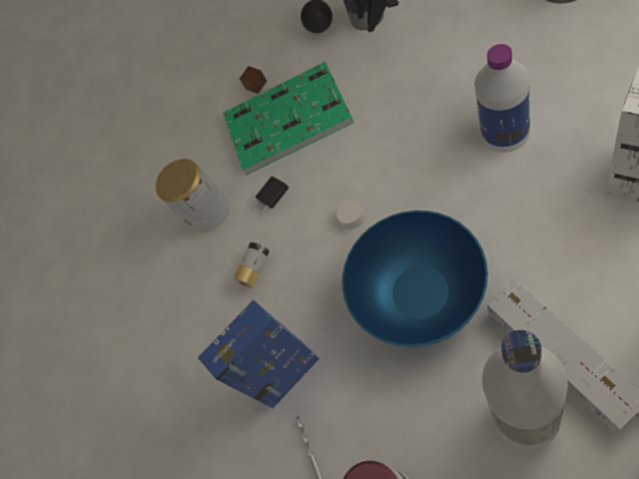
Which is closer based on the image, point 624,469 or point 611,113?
point 624,469

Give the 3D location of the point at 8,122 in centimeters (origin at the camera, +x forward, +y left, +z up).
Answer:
(126.8, 63.6, 24.0)

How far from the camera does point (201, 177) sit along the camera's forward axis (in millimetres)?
915

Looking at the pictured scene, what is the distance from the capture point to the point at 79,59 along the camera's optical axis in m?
1.28

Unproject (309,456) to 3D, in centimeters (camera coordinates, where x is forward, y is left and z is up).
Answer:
(79.1, 1.3, -27.7)

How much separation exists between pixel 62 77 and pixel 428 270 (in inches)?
34.91

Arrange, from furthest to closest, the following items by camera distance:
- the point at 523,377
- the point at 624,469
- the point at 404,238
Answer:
the point at 404,238 → the point at 624,469 → the point at 523,377

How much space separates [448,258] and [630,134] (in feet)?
0.88

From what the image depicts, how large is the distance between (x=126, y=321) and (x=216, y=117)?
1.270 feet

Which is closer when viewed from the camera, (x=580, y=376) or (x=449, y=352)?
(x=580, y=376)

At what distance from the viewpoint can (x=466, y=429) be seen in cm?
75.3

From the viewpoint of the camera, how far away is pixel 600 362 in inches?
27.79

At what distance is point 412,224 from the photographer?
84.2cm

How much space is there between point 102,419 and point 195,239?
0.992ft

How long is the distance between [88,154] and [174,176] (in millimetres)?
326

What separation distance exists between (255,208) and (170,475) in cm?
40.8

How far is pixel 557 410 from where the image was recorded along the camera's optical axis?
560mm

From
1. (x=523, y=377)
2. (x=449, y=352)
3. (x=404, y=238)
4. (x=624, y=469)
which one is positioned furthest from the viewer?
(x=404, y=238)

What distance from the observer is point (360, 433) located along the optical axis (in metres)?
0.79

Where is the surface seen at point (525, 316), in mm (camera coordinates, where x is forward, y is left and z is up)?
(753, -250, -94)

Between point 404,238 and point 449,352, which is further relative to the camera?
point 404,238

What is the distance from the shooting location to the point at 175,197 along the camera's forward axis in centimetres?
90.4

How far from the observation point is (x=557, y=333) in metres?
0.73
